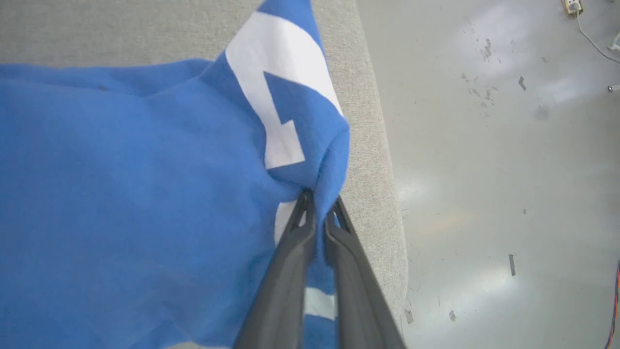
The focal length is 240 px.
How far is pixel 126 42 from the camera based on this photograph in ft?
0.495

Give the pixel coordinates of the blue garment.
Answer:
(146, 169)

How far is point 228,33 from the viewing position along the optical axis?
181mm

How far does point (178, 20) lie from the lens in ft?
0.549

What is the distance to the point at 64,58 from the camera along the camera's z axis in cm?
13.6

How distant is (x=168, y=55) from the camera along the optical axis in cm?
16.1

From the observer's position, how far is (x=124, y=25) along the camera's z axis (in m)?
0.152
